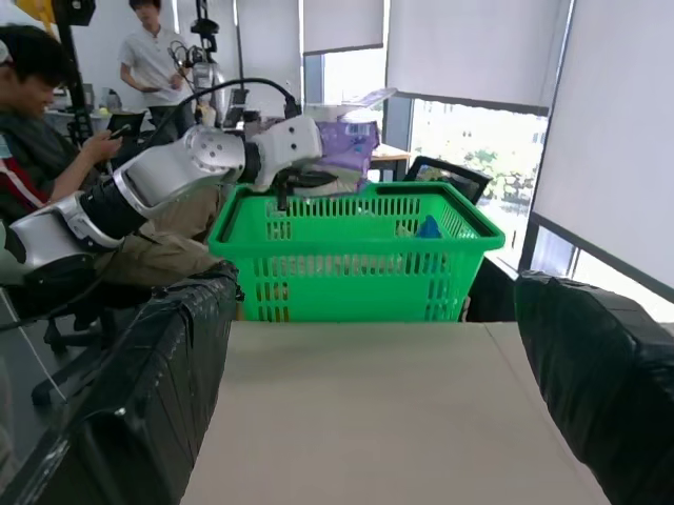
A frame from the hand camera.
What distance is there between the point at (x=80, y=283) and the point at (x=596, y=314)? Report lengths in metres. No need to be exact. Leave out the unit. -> 0.44
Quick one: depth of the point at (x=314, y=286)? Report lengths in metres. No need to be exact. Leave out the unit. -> 0.59
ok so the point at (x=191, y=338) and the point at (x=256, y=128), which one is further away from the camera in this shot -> point at (x=256, y=128)
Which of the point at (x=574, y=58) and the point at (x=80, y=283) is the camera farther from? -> point at (x=574, y=58)
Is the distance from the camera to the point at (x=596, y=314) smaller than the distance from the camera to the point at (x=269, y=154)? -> Yes.
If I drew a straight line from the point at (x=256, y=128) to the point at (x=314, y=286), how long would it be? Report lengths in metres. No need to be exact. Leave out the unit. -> 0.24
